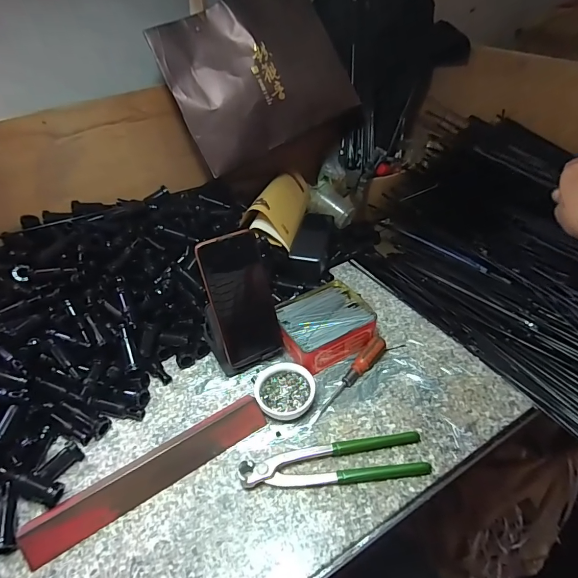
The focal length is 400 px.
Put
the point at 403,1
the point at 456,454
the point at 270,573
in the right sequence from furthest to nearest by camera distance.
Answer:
the point at 403,1
the point at 456,454
the point at 270,573

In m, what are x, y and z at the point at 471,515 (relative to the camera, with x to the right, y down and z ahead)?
(0.387, 0.483, 0.843)

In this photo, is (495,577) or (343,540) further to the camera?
(495,577)

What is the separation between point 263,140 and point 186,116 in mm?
125

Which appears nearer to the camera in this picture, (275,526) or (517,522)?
(275,526)

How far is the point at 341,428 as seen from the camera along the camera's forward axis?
18.49 inches

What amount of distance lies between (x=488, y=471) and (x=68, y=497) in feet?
2.644

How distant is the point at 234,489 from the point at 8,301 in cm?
39.1

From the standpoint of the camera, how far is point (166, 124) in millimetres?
673

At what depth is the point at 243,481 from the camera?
42.3cm

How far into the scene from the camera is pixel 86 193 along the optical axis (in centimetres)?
64.4

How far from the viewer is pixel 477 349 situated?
0.550 m

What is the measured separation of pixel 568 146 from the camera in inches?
25.48

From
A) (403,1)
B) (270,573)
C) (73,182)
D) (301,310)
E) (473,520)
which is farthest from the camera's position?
(473,520)

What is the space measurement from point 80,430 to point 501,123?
816mm

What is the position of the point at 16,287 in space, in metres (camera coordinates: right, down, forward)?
(-0.379, -0.002, 0.551)

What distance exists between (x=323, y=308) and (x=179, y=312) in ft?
0.702

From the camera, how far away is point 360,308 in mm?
568

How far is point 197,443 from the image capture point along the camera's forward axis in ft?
1.450

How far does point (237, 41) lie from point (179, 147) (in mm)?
200

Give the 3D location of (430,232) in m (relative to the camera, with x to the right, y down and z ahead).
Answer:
(0.251, -0.100, 0.701)

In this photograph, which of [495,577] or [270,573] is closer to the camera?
[270,573]

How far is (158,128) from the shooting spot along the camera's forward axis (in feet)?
2.191
